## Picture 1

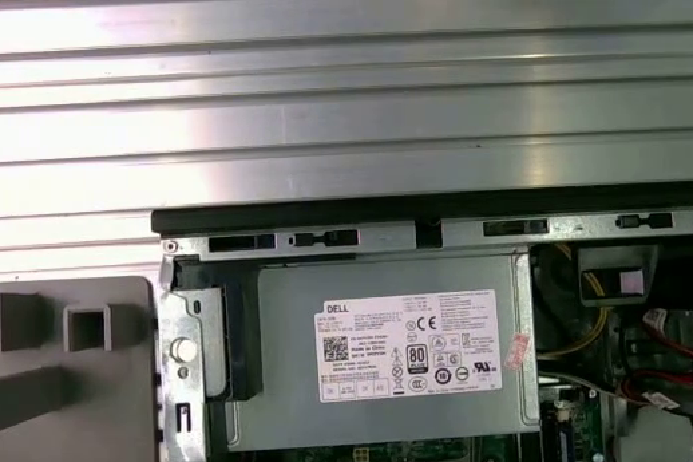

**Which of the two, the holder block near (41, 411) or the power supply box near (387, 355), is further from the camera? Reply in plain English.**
The holder block.

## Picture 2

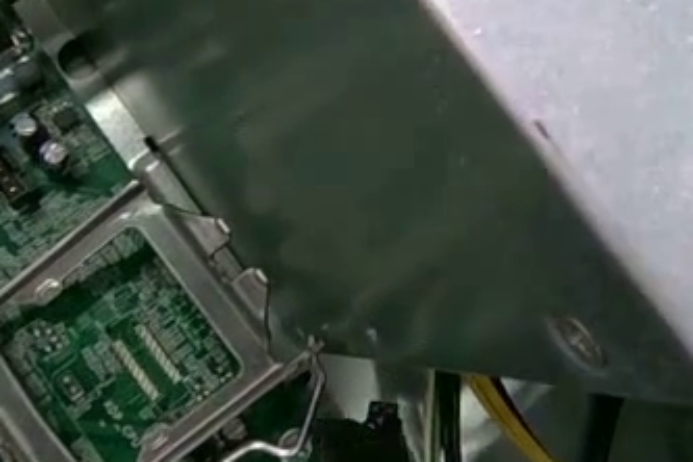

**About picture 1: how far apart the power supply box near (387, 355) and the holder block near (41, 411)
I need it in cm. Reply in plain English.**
It's about 26.2 cm.

